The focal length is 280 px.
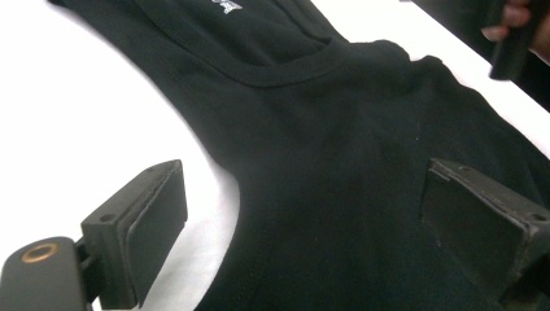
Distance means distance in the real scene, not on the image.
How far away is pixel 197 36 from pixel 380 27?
23.5cm

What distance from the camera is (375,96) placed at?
23.4 centimetres

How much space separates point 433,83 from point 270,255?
0.807 ft

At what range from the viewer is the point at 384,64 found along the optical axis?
0.25 meters

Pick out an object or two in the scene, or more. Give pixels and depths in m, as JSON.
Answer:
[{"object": "dark cloth", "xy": [336, 141], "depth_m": 0.189}]

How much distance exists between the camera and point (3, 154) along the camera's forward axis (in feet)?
0.39

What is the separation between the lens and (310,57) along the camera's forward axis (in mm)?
223

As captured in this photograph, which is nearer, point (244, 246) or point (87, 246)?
point (87, 246)

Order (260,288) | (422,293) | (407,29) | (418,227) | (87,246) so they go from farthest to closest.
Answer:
(407,29), (418,227), (422,293), (260,288), (87,246)

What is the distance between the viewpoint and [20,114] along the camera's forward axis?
130 millimetres

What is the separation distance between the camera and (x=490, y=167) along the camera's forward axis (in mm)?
242

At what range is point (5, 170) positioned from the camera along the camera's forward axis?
0.384 ft

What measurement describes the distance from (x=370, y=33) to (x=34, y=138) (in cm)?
31.4

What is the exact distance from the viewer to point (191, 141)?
15.8 centimetres

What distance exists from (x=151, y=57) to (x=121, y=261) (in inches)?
5.73

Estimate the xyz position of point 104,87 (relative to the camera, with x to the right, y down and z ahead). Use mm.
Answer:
(-94, -38, 154)

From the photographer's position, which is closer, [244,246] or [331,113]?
[244,246]

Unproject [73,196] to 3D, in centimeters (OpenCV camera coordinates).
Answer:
(-8.8, 1.8, 12.2)
